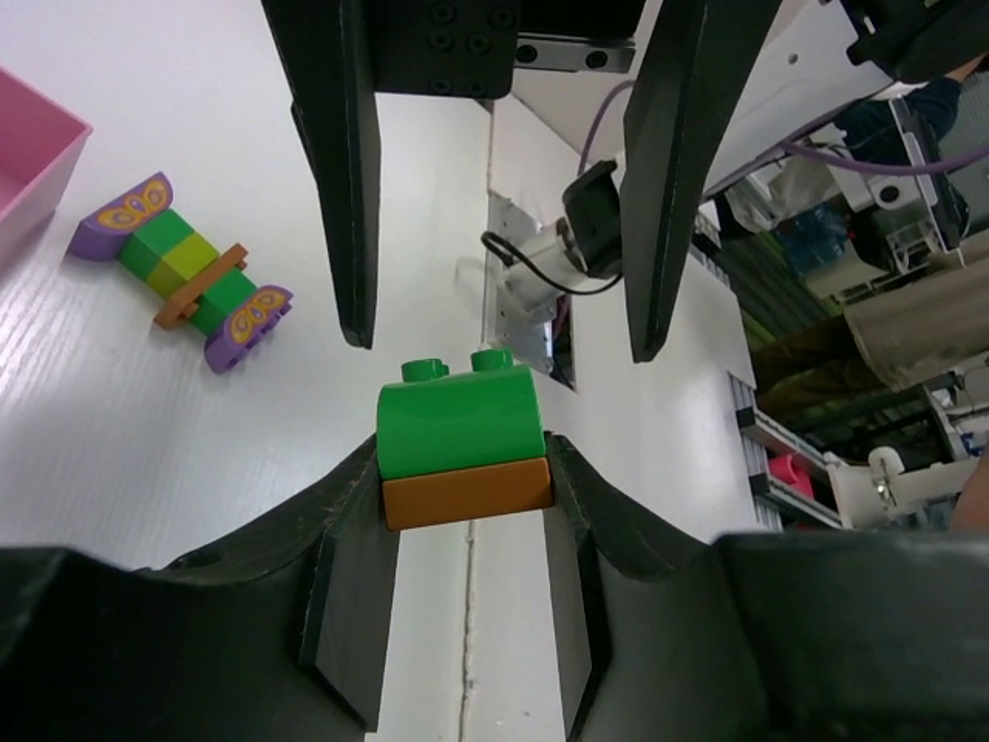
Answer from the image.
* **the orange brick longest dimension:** 3 centimetres.
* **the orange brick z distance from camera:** 12 centimetres.
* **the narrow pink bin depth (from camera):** 31 centimetres.
